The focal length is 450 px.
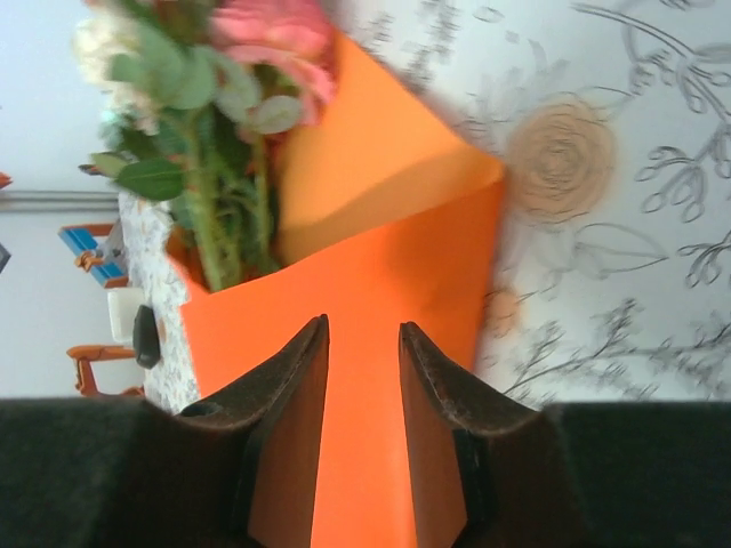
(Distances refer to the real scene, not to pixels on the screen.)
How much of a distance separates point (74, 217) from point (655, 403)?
1.025 m

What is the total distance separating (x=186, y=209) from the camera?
288 millimetres

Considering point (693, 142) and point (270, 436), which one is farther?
point (693, 142)

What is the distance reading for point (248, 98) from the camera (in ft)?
0.768

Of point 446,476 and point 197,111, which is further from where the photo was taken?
point 197,111

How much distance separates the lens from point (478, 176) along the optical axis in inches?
6.59

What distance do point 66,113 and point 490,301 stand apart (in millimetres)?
661

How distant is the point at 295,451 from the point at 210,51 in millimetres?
200

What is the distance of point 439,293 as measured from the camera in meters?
0.181

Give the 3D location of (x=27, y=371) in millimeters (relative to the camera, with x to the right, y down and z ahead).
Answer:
(-594, 174, 777)

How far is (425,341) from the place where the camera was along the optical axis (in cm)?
12.0

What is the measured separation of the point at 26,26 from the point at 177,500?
58.0 centimetres

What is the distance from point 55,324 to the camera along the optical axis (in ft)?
2.666

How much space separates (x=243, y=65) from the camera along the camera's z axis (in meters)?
0.221

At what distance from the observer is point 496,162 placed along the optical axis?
160 millimetres

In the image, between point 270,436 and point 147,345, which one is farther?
point 147,345

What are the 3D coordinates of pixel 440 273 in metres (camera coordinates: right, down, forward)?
(0.029, 0.000, 0.178)

